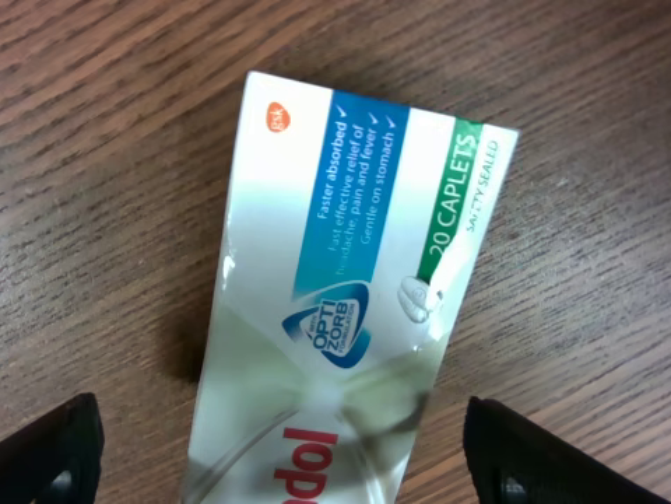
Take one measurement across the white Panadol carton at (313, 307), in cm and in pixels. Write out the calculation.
True span ≈ 4.8 cm
Opposite edges: (217, 286), (447, 338)
Apparent span = √((447 − 217)² + (338 − 286)²) = 236 px
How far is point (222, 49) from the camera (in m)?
0.096
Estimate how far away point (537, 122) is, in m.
0.108
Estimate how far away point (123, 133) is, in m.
0.099
